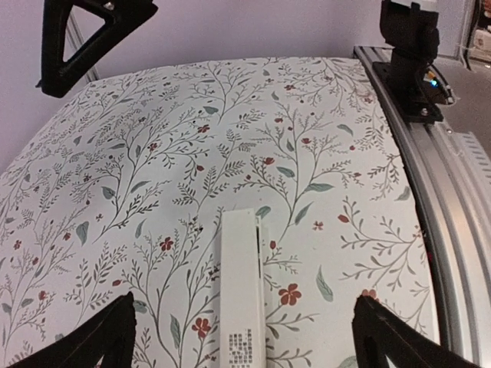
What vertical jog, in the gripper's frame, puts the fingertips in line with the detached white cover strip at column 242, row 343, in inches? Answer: down: 2.7 inches
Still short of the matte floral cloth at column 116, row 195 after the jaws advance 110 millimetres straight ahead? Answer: yes
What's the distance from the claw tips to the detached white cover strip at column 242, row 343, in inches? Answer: roughly 2.9 inches
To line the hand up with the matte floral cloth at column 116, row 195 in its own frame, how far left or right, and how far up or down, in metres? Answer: left: 0.154 metres and down: 0.055 metres
